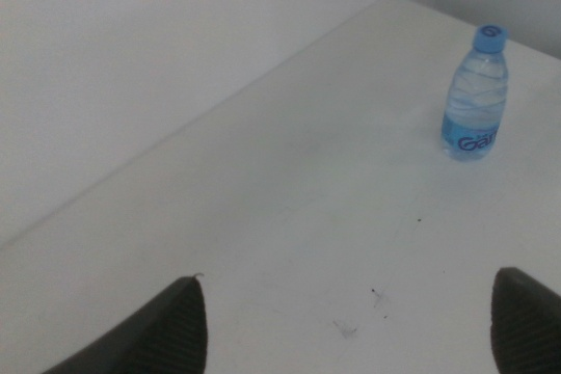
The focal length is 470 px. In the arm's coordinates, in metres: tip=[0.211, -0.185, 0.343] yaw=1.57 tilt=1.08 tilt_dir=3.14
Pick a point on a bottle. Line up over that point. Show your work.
Bottle: pixel (479, 86)
Where the gripper would land: below the picture
Error right in the picture ≈ 0.149 m
Error up in the picture ≈ 0.343 m
Picture right, in the arm's axes = (cos(yaw), sin(yaw)) = (cos(1.57), sin(1.57)) = (0.001, 1.000)
Picture up, in the arm's axes = (-sin(yaw), cos(yaw)) = (-1.000, 0.001)
Move = error right × picture right + error up × picture up = 0.149 × (0.001, 1.000) + 0.343 × (-1.000, 0.001) = (-0.343, 0.149) m
New position = tip + move = (0.211, -0.185) + (-0.343, 0.149) = (-0.132, -0.036) m
Distance to move = √((-0.343)² + 0.149²) = 0.374 m
Lined up before moving (within 0.02 m)? 0.374 ≥ 0.02, so no
